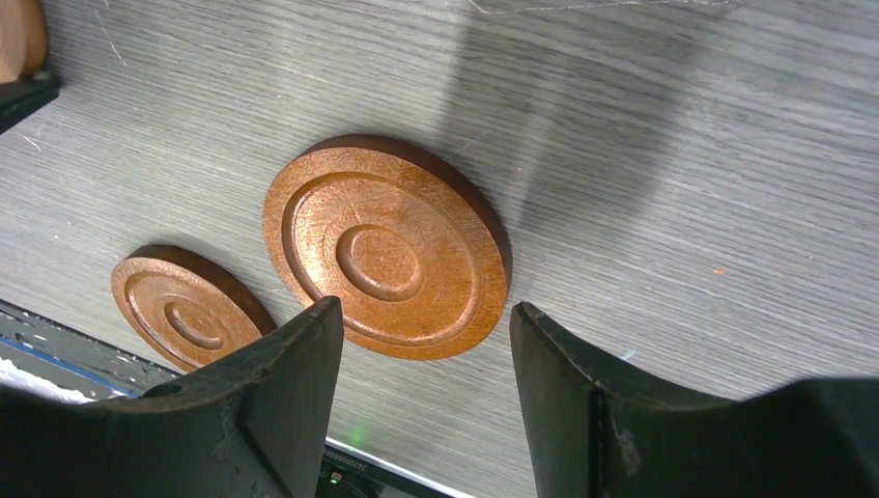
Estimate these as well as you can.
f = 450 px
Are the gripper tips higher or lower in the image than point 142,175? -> Lower.
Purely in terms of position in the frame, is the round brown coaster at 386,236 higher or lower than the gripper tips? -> Higher.
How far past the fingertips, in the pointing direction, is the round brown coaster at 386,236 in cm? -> 4.1 cm.
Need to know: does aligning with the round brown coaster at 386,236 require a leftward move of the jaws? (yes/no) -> Yes.
